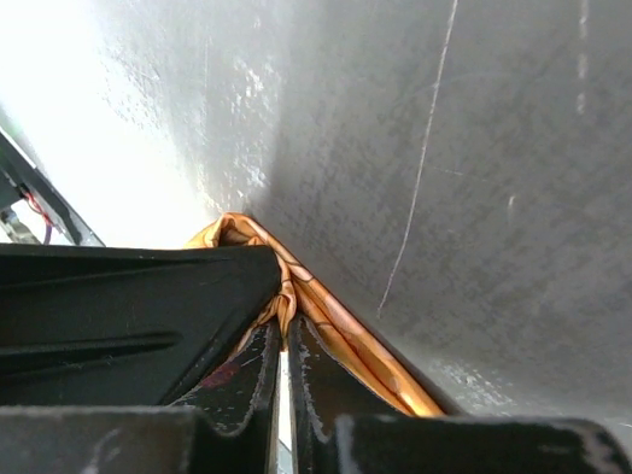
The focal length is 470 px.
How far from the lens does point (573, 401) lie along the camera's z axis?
8.2 centimetres

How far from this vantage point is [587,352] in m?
0.073

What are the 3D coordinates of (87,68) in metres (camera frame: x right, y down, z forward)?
(-0.078, -0.058, 0.160)

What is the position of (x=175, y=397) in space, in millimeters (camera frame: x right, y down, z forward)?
(-32, 37, 106)

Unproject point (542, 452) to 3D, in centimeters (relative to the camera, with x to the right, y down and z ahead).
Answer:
(1.6, 1.5, 3.2)

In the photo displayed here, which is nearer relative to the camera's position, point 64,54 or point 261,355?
point 261,355

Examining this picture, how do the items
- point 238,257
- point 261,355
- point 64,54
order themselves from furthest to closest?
point 64,54, point 238,257, point 261,355

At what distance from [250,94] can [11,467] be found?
8.1 centimetres

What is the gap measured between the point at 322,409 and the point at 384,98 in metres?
0.049

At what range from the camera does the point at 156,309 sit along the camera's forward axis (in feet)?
0.378

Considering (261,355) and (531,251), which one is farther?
(261,355)

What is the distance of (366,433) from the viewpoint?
1.40 inches

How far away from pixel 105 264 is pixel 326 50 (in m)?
0.076

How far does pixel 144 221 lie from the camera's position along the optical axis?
9.17 inches

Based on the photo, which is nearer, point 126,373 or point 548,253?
point 548,253

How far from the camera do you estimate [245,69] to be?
9.4 centimetres

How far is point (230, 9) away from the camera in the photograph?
8.6 cm

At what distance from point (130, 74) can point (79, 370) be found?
0.084 meters

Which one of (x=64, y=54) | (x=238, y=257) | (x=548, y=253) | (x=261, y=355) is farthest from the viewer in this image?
(x=64, y=54)

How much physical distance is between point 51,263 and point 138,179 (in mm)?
93

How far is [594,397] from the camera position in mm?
78

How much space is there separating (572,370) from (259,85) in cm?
7.6

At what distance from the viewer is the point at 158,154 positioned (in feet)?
0.524
